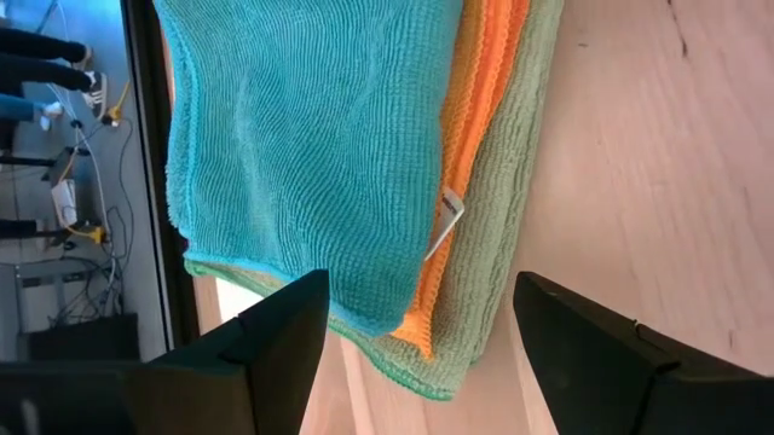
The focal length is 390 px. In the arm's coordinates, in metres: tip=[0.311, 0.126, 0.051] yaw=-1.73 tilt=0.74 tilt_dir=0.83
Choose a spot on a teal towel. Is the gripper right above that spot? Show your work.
Teal towel: pixel (316, 144)
Where the gripper would land: (479, 277)
Error right in the picture ≈ -0.050 m
Error up in the picture ≈ 0.049 m
Picture right, in the arm's axes = (cos(yaw), sin(yaw)) = (cos(-1.73), sin(-1.73)) = (-0.159, -0.987)
Picture up, in the arm's axes = (-sin(yaw), cos(yaw)) = (0.987, -0.159)
Move = error right · picture right + error up · picture up = -0.050 · (-0.159, -0.987) + 0.049 · (0.987, -0.159) = (0.056, 0.042) m
New position = tip + move = (0.311, 0.126) + (0.056, 0.042) = (0.367, 0.168) m
Distance to move = √(0.056² + 0.042²) = 0.070 m
Lined up (within 0.02 m)? 0.070 ≥ 0.02, so no
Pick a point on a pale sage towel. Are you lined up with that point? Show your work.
Pale sage towel: pixel (508, 242)
Where the gripper would land: (479, 277)
Error right in the picture ≈ 0.005 m
Error up in the picture ≈ 0.012 m
Picture right, in the arm's axes = (cos(yaw), sin(yaw)) = (cos(-1.73), sin(-1.73)) = (-0.159, -0.987)
Picture up, in the arm's axes = (-sin(yaw), cos(yaw)) = (0.987, -0.159)
Move = error right · picture right + error up · picture up = 0.005 · (-0.159, -0.987) + 0.012 · (0.987, -0.159) = (0.011, -0.007) m
New position = tip + move = (0.311, 0.126) + (0.011, -0.007) = (0.322, 0.119) m
Distance to move = √(0.011² + (-0.007)²) = 0.013 m
Lined up (within 0.02 m)? 0.013 < 0.02, so yes
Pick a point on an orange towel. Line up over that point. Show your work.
Orange towel: pixel (465, 128)
Where the gripper would land: (479, 277)
Error right in the picture ≈ 0.000 m
Error up in the picture ≈ 0.051 m
Picture right, in the arm's axes = (cos(yaw), sin(yaw)) = (cos(-1.73), sin(-1.73)) = (-0.159, -0.987)
Picture up, in the arm's axes = (-sin(yaw), cos(yaw)) = (0.987, -0.159)
Move = error right · picture right + error up · picture up = 0.000 · (-0.159, -0.987) + 0.051 · (0.987, -0.159) = (0.050, -0.008) m
New position = tip + move = (0.311, 0.126) + (0.050, -0.008) = (0.361, 0.118) m
Distance to move = √(0.050² + (-0.008)²) = 0.051 m
Lined up to begin with (within 0.02 m)? 0.051 ≥ 0.02, so no
